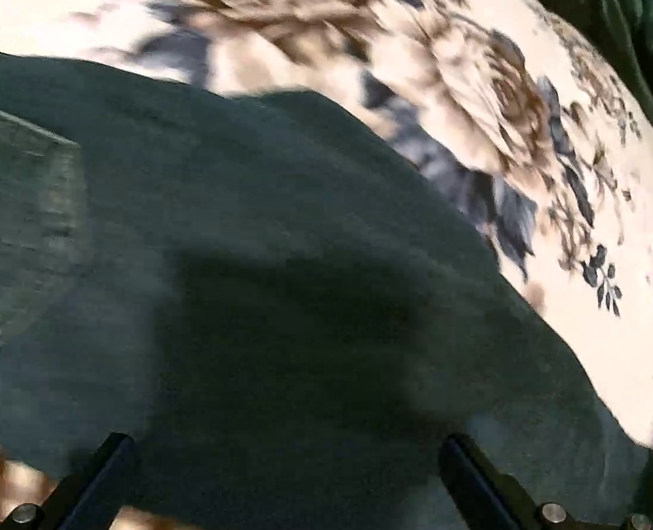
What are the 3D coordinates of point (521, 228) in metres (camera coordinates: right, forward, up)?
(0.142, 0.237, 0.031)

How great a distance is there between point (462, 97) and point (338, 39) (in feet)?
0.34

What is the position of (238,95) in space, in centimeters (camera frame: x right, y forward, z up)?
(-4.5, 18.0, 9.5)

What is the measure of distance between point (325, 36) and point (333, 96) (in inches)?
2.38

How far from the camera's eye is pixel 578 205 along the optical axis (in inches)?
10.67

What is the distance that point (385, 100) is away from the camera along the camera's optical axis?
225mm

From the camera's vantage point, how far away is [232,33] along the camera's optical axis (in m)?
0.20

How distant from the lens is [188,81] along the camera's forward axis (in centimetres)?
18.6

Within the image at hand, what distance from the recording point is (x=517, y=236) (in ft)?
0.77

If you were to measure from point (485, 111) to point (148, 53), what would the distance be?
248 mm

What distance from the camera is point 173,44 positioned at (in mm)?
190

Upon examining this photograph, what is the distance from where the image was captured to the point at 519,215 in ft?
0.79

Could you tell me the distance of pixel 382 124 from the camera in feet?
0.72

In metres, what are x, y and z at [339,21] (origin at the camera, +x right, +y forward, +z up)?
(0.015, 0.235, 0.191)

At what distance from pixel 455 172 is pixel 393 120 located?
5.3 cm

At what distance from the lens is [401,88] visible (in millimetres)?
233
